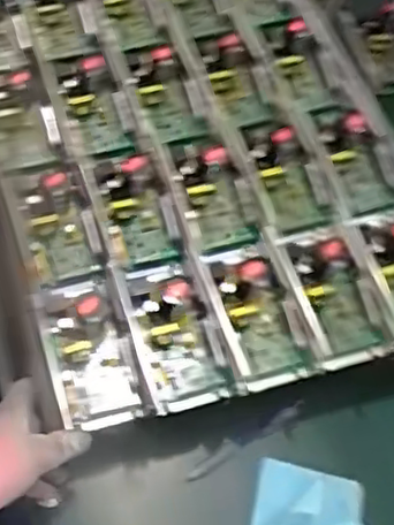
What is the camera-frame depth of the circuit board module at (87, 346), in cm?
66.7
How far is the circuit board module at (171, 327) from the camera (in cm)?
68.0
